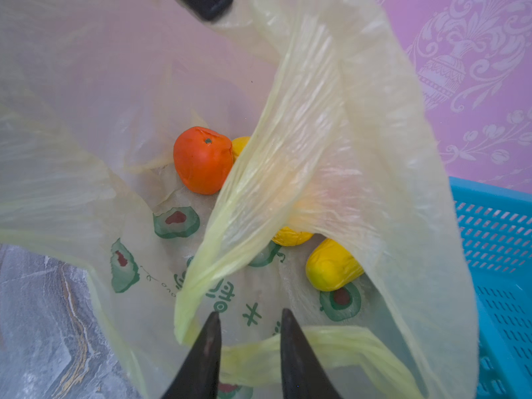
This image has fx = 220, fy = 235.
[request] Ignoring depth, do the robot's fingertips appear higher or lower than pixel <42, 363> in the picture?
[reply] The robot's fingertips are higher in the picture.
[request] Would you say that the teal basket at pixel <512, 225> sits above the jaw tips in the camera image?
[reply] Yes.
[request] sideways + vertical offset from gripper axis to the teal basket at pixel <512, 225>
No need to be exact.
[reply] Move the gripper 30 cm right and 5 cm down.
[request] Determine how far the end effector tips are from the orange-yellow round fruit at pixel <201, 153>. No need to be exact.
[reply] About 19 cm straight-line.
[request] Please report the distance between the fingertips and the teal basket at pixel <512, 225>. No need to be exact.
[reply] Something like 33 cm.
